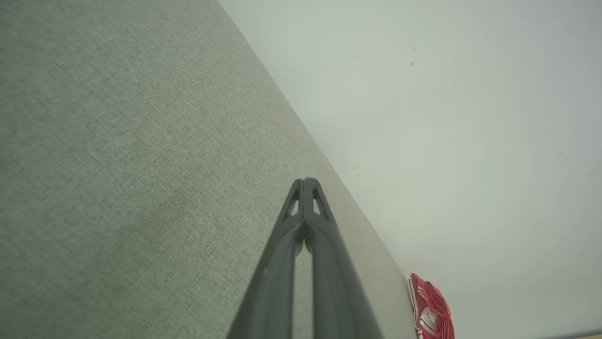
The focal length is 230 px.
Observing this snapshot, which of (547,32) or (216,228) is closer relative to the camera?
(216,228)

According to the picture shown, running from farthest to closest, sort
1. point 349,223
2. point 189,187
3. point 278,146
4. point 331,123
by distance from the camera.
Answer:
point 331,123 → point 349,223 → point 278,146 → point 189,187

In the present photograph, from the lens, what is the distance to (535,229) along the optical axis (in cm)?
72.5

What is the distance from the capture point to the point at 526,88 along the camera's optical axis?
0.52 metres

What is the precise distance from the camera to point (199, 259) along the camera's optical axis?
166 mm

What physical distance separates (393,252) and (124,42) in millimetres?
915

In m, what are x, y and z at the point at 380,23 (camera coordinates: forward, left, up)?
(0.492, -0.173, 0.343)

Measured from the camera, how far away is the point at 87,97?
0.473 ft

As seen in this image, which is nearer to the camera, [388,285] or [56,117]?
[56,117]

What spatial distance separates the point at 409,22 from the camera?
0.48 meters

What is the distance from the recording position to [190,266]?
0.16 metres

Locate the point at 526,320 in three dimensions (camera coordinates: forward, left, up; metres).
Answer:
(0.951, -1.005, -0.633)

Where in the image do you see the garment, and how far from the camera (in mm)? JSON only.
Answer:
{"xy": [430, 308], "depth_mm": 539}

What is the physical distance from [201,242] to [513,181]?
0.85 metres

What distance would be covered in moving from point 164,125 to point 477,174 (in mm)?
779

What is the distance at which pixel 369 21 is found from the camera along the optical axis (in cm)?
49.2

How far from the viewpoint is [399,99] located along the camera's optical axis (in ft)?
1.87

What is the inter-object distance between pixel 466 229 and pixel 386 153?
0.41 meters
